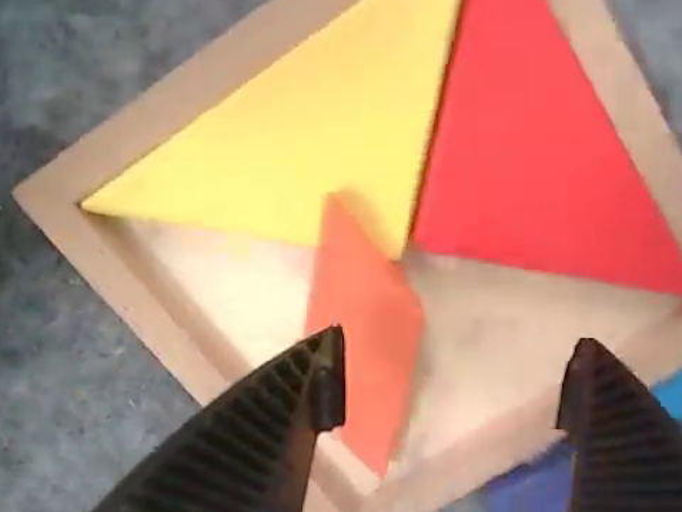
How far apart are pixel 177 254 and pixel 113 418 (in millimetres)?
48

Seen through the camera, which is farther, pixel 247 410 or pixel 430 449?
pixel 430 449

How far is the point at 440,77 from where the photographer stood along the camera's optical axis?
129 millimetres

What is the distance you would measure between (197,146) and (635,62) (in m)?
0.095

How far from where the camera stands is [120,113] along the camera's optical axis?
0.135 m

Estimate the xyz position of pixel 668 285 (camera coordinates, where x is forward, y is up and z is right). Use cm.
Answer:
(14.3, -0.7, 7.4)

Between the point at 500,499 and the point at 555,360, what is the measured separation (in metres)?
0.038

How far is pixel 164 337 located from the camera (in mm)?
150

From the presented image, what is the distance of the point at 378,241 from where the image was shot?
139 millimetres

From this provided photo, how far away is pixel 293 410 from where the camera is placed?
104 millimetres

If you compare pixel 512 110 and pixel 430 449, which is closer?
pixel 512 110

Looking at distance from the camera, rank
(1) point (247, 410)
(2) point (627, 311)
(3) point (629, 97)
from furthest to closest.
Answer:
(2) point (627, 311)
(3) point (629, 97)
(1) point (247, 410)

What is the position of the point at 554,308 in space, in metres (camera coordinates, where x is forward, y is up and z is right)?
(0.153, -0.013, 0.051)

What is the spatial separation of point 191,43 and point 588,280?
10.4cm

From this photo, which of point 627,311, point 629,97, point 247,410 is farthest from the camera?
point 627,311

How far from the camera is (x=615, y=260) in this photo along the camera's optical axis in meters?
0.141

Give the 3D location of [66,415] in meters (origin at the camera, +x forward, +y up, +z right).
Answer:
(0.167, -0.040, -0.068)

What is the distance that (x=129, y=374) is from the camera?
16.3cm

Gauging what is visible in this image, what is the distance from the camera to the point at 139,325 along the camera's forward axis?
0.149 meters

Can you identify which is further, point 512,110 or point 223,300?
point 223,300

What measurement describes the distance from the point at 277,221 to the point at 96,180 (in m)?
0.039

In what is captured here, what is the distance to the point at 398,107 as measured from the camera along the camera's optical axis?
131 mm
